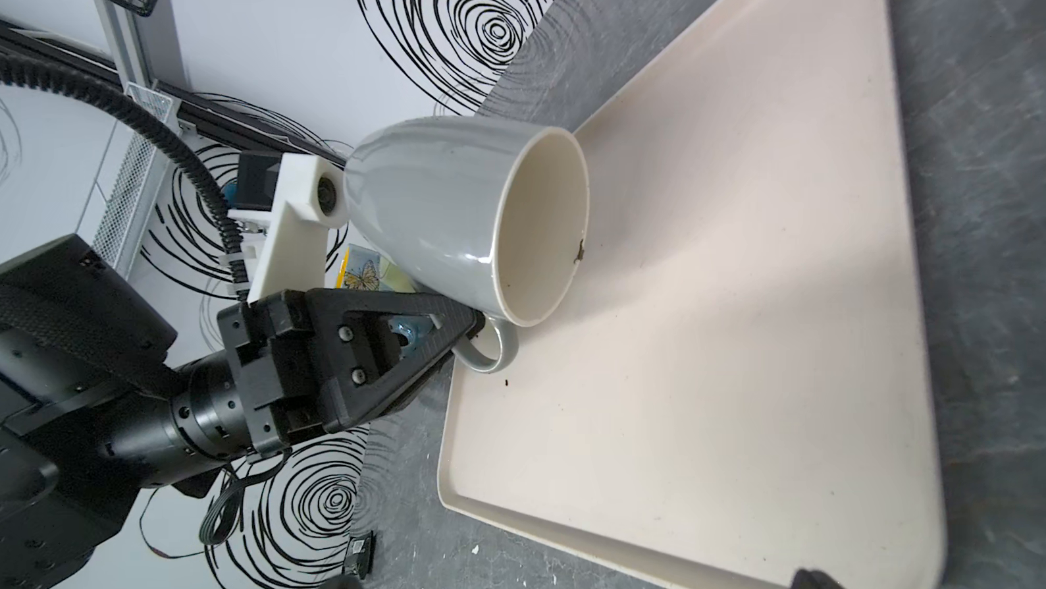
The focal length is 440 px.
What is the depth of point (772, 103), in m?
0.205
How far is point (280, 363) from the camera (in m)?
0.203
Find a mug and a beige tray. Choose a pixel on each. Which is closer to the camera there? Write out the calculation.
Mug: pixel (465, 192), depth ≈ 17.3 cm
Beige tray: pixel (702, 436), depth ≈ 19.9 cm
Comparison: 17.3 < 19.9
Answer: mug
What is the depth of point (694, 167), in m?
0.237
